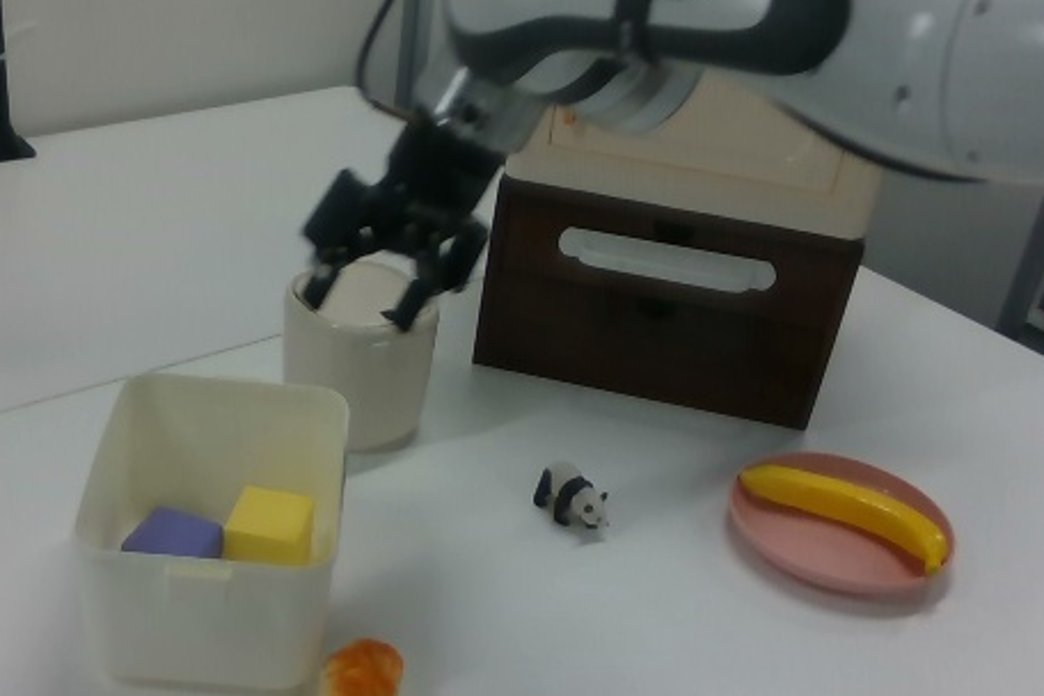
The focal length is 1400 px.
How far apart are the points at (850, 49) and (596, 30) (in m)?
0.14
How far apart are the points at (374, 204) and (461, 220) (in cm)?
7.9
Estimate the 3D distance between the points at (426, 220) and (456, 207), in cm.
3.8
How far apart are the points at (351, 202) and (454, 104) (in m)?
0.10
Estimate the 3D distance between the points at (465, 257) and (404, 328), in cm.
7.2
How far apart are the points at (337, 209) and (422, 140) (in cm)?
7.5
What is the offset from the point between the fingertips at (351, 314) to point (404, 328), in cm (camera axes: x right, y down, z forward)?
4.0, 0.9, 2.0
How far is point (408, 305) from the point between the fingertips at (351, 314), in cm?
4.8
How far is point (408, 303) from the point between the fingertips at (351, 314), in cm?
4.9
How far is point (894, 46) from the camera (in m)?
0.67
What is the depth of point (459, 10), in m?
0.81
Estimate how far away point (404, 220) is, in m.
0.99
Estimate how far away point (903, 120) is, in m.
0.68
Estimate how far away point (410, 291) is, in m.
1.07
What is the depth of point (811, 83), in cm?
69.6
